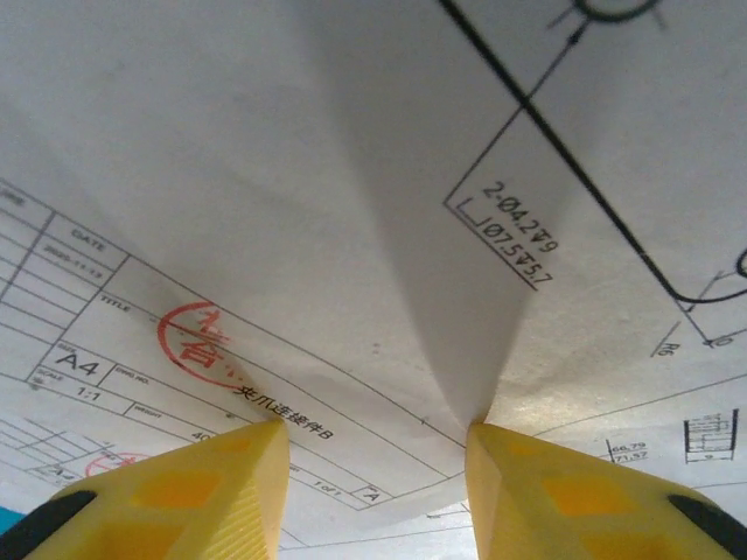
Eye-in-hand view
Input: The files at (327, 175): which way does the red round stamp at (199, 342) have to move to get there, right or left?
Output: right
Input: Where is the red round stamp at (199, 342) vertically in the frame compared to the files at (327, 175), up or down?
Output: down
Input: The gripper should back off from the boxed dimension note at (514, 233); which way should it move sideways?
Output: left
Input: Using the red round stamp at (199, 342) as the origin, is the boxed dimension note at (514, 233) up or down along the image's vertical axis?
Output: up
